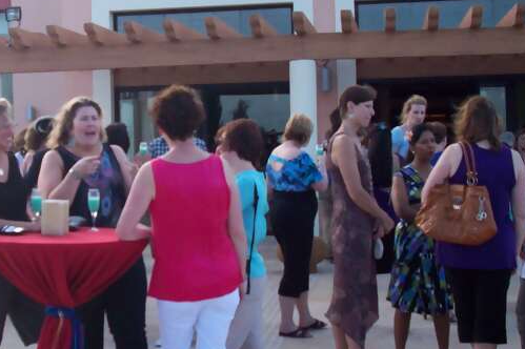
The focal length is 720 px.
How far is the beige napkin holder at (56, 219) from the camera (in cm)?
297.0
